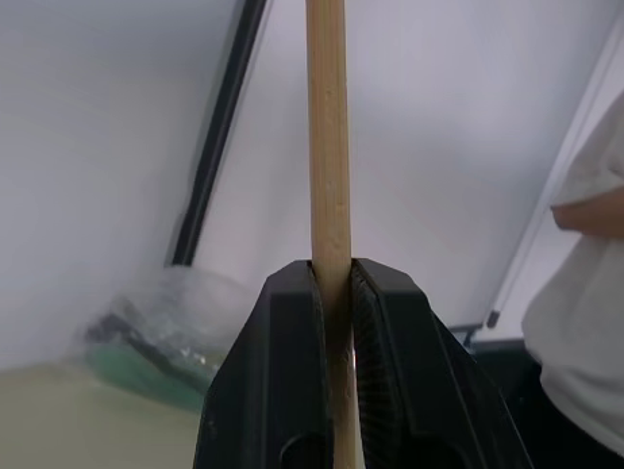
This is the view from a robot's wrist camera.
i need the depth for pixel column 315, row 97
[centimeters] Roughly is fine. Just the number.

10

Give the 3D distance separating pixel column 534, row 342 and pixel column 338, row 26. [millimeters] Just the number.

917

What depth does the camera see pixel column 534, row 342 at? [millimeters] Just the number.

907

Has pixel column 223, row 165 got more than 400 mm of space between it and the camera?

Yes

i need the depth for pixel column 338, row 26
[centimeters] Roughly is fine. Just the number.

9

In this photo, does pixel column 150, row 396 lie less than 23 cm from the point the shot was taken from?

No

